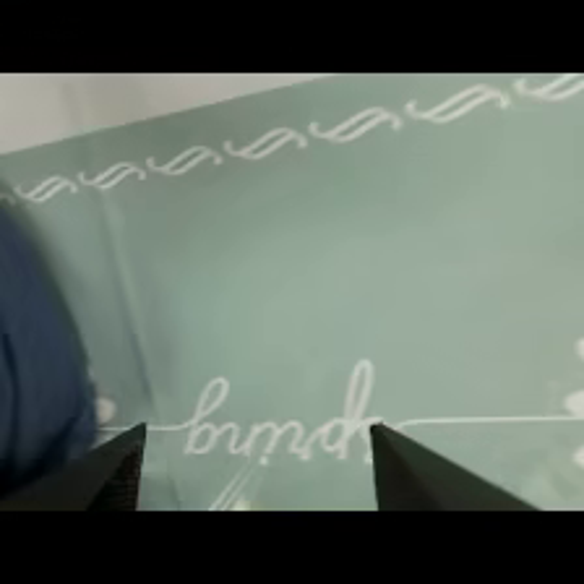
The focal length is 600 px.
What's the camera depth reading for the point at (168, 97) (inches)? Answer: 9.6 in
Measure the straight-line distance from the point at (368, 460) to the point at (136, 366). Use inches. Answer: 4.6 in
Ranking the point at (507, 321) and the point at (136, 366) by distance from the camera, which comes out farther? Answer: the point at (136, 366)
How much is the distance from the point at (538, 368) to the point at (366, 374) (inches)? Answer: 2.5 in
The point at (181, 186): less than 6 in from camera? Answer: no
